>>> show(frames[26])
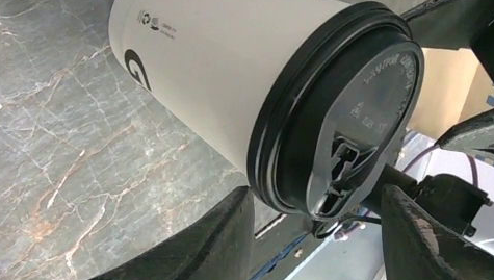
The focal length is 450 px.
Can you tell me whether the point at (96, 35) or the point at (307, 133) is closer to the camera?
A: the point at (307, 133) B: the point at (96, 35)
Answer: A
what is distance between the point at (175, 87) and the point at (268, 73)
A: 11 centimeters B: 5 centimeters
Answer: B
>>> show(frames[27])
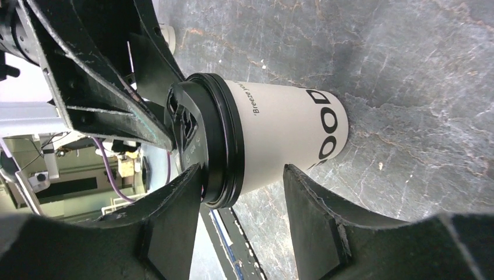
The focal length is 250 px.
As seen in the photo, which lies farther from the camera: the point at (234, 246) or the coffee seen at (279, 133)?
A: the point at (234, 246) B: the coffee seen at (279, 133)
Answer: A
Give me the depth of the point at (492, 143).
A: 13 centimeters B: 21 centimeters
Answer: A
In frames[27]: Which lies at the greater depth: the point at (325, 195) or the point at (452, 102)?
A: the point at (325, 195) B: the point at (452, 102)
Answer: B
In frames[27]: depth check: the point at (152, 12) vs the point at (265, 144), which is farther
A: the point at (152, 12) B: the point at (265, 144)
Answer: A
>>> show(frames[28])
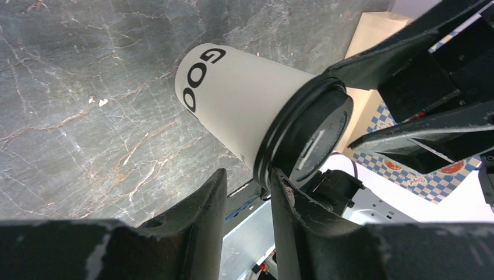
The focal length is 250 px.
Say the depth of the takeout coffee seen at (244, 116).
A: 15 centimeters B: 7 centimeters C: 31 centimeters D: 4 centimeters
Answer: A
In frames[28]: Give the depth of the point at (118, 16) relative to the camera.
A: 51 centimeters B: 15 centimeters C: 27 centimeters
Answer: B
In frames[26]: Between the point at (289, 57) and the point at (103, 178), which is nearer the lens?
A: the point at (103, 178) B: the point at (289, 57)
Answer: B
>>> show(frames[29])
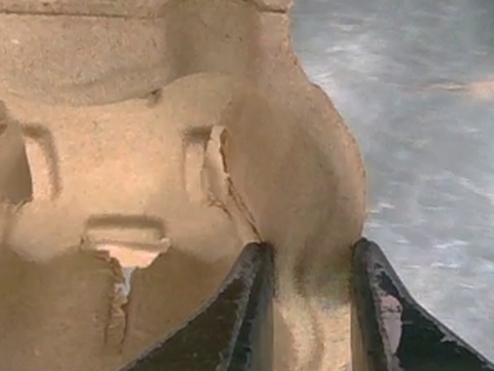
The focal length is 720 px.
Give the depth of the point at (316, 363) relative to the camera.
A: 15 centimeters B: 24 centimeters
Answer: A
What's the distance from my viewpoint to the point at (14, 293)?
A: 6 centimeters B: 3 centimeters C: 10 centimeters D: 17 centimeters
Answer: D
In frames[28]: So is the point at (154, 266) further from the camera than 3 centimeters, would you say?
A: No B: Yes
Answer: B
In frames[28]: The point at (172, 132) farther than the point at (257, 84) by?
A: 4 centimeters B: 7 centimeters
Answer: B
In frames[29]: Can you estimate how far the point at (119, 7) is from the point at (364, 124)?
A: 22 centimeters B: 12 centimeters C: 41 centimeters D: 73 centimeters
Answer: A
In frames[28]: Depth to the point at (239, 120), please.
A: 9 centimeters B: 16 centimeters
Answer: B
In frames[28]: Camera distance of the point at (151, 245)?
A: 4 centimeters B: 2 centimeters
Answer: A
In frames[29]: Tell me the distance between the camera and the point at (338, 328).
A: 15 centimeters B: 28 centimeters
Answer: A
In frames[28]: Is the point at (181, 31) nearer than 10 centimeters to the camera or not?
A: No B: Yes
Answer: A
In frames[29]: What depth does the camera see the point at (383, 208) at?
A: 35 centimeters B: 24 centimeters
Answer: A
